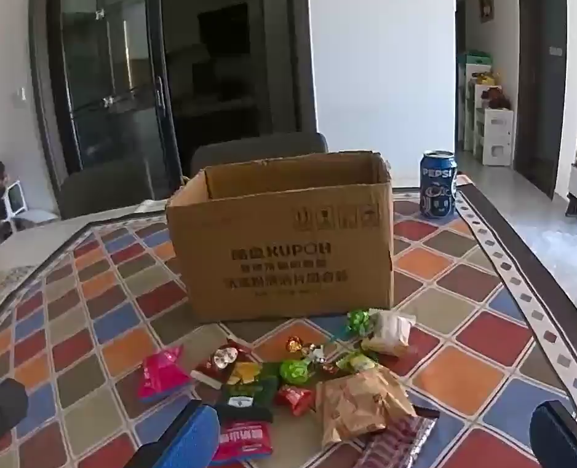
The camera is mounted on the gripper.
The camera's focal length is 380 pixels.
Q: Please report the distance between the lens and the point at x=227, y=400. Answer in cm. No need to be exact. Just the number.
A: 29
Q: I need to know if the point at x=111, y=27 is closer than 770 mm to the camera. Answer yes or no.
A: no
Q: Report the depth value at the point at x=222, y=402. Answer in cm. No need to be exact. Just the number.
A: 29
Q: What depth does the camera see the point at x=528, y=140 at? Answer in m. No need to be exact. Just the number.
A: 3.06
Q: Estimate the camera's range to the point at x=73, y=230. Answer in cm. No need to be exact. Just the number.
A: 94
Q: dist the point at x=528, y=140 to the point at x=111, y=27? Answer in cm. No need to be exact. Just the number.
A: 352
